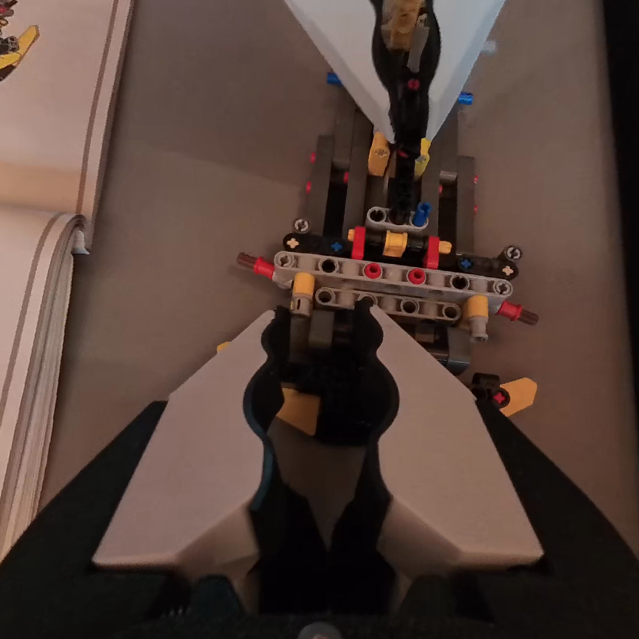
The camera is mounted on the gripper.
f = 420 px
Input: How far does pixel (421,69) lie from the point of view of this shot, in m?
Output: Looks like 0.143 m.
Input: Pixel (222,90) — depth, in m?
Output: The camera is 0.216 m from pixel (222,90).
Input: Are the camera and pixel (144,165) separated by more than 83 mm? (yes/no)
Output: yes
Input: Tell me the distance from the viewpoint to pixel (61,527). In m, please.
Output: 0.065 m.
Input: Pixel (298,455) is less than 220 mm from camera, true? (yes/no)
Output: yes
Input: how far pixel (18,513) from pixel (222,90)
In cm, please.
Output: Around 20.1 cm.
